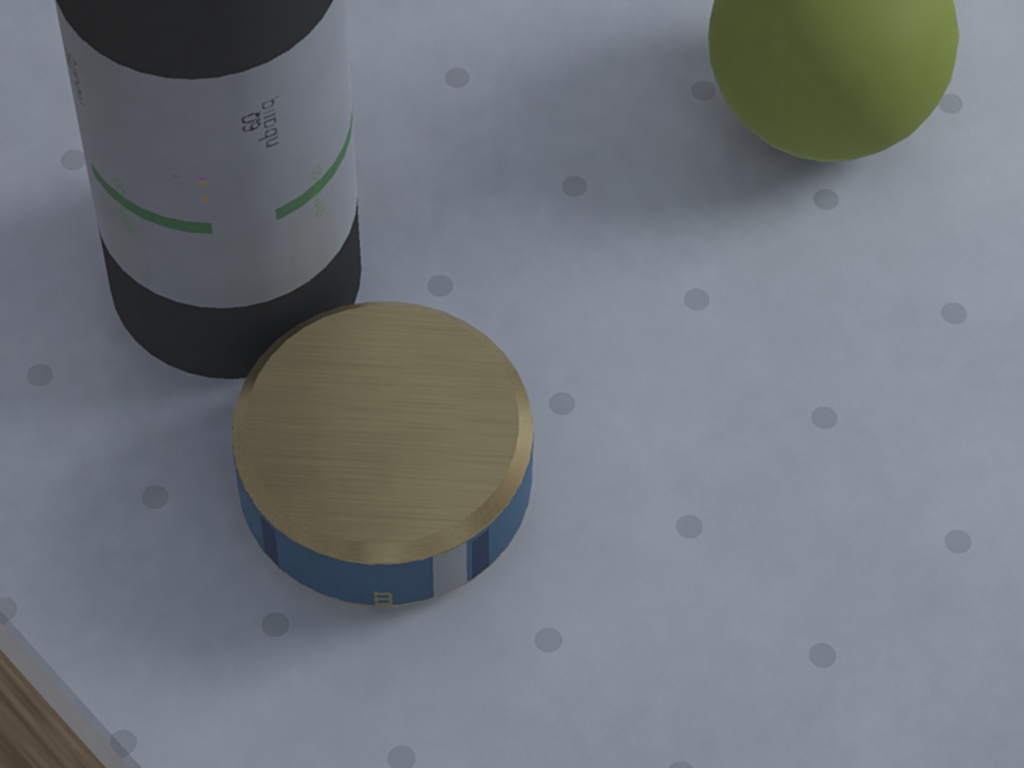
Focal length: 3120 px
Input: How far away does the can at (383,453) sit from the point where this was shot in cm? Reply in plain English.
Output: It's about 87.2cm away.
Input: How far away does pixel (863,70) sit from the point where this was shot in cm? Reply in plain English.
Output: It's about 91.2cm away.
Input: How far away does pixel (157,137) sit from the point where this was shot in cm? Reply in plain English.
Output: It's about 81.9cm away.
Input: How far away does pixel (133,126) sit from the point where this was shot in cm? Reply in plain English.
Output: It's about 81.9cm away.
Input: How far away does pixel (301,50) sit from the point where this was shot in cm? Reply in plain English.
Output: It's about 80.5cm away.
